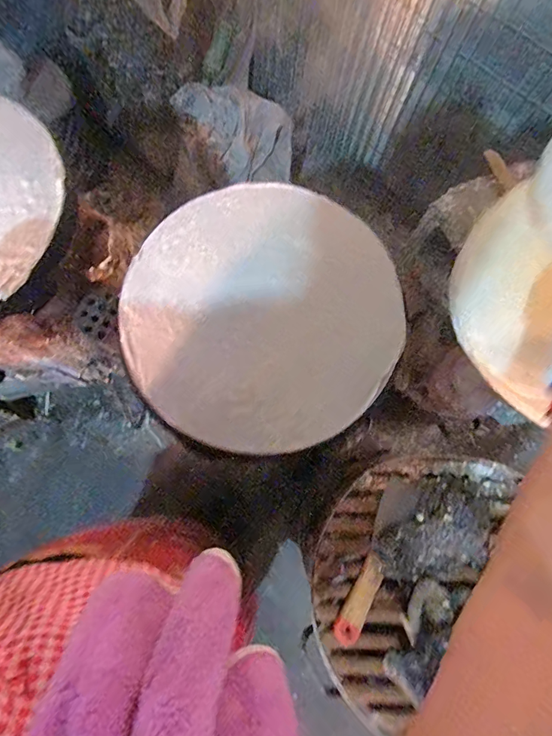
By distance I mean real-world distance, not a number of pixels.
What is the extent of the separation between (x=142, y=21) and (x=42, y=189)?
3.104ft

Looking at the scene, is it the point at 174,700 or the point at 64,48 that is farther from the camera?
the point at 64,48

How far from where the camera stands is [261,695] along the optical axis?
20.4cm

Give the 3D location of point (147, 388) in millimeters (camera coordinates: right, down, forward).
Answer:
(-164, 25, 517)

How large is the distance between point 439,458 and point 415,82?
3.694 feet

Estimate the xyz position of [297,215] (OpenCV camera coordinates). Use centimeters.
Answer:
(2.9, -20.8, 55.0)

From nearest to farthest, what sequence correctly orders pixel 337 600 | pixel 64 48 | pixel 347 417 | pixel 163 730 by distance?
1. pixel 163 730
2. pixel 347 417
3. pixel 337 600
4. pixel 64 48

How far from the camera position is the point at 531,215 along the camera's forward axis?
1.694 feet

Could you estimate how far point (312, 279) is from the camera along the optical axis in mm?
542

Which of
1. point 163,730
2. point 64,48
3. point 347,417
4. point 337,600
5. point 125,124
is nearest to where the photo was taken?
point 163,730

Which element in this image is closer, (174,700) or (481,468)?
(174,700)

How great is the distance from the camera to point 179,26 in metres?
1.212

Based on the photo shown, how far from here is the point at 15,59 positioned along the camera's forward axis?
1.215 metres

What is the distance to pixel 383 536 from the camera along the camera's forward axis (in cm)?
57.2

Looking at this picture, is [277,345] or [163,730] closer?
[163,730]

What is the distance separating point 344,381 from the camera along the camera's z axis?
534 mm

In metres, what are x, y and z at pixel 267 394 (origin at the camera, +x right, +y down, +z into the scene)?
(-0.011, 0.034, 0.525)

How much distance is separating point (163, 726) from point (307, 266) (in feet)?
1.582

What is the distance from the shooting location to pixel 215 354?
531 millimetres

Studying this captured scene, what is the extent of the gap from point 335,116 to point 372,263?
1180 mm

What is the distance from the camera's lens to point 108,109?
53.55 inches

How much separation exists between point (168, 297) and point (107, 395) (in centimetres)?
92.2

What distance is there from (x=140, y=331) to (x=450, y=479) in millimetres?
486
